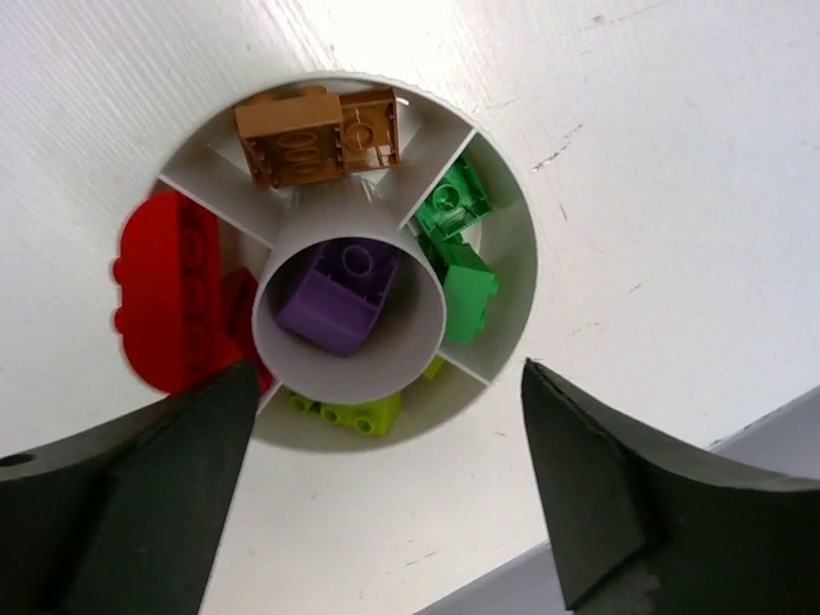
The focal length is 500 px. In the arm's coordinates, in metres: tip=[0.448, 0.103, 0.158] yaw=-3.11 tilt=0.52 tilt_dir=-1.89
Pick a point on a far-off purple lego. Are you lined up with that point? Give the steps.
Far-off purple lego: at (335, 306)
Where the gripper would land: (372, 316)
Error right in the image ≈ -0.014 m
Error up in the image ≈ 0.005 m
Image right, in the arm's axes = (cos(yaw), sin(yaw)) = (cos(-3.11), sin(-3.11)) = (-1.000, -0.032)
Image up, in the arm's axes = (-sin(yaw), cos(yaw)) = (0.032, -1.000)
Move = error right * image right + error up * image up = -0.014 * (-1.000, -0.032) + 0.005 * (0.032, -1.000) = (0.014, -0.005) m
Target = tip + move = (0.448, 0.103) + (0.014, -0.005) = (0.462, 0.098) m
Length of the move = sqrt(0.014^2 + (-0.005)^2) = 0.015 m
Lined up (within 0.02 m)? 0.015 < 0.02, so yes
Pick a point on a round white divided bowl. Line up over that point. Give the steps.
Round white divided bowl: at (269, 227)
Where the gripper would land: (372, 316)
Error right in the image ≈ -0.035 m
Error up in the image ≈ 0.032 m
Image right, in the arm's axes = (cos(yaw), sin(yaw)) = (cos(-3.11), sin(-3.11)) = (-1.000, -0.032)
Image up, in the arm's axes = (-sin(yaw), cos(yaw)) = (0.032, -1.000)
Move = error right * image right + error up * image up = -0.035 * (-1.000, -0.032) + 0.032 * (0.032, -1.000) = (0.036, -0.031) m
Target = tip + move = (0.448, 0.103) + (0.036, -0.031) = (0.484, 0.072) m
Length of the move = sqrt(0.036^2 + (-0.031)^2) = 0.048 m
Lined up before the move (within 0.02 m)? 0.048 >= 0.02, so no
